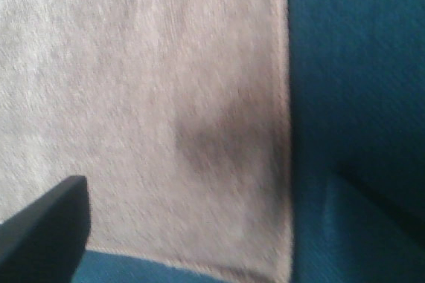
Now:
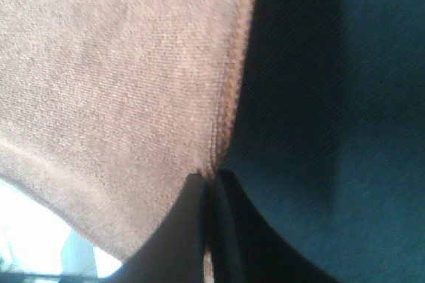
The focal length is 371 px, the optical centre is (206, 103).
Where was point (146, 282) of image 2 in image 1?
on the gripper
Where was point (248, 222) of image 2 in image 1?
on the gripper
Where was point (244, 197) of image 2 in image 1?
on the gripper
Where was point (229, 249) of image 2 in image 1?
on the gripper
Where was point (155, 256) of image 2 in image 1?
on the gripper
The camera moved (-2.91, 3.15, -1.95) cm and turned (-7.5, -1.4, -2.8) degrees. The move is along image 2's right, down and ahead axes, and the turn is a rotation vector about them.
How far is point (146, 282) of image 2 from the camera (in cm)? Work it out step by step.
Match in image 1: it moves with the camera, so can't triangulate
Depth ~ 6.3 cm
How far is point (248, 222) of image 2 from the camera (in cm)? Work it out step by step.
Match in image 1: it moves with the camera, so can't triangulate
Depth ~ 8.6 cm
